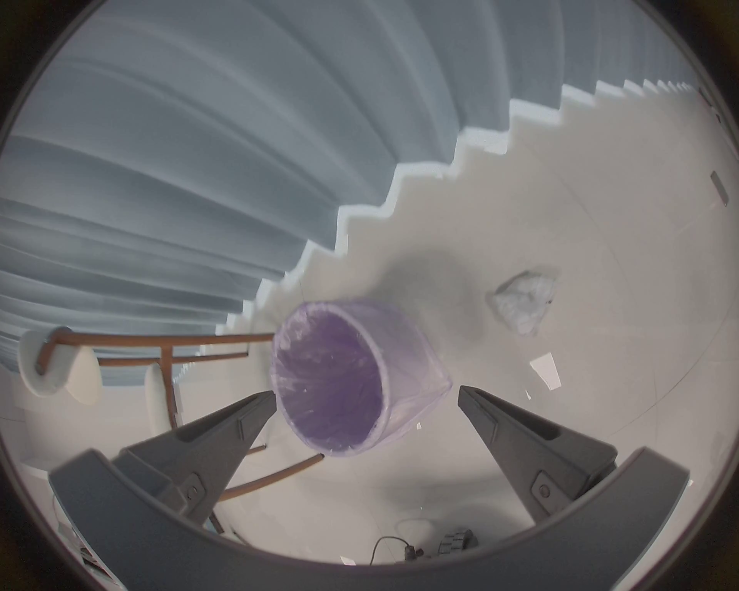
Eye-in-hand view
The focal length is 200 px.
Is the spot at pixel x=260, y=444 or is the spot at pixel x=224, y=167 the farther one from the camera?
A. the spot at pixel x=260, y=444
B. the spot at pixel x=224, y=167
A

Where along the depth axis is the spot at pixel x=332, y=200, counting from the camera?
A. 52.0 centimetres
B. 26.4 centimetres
A

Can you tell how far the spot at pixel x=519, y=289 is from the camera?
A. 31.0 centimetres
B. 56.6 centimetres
A

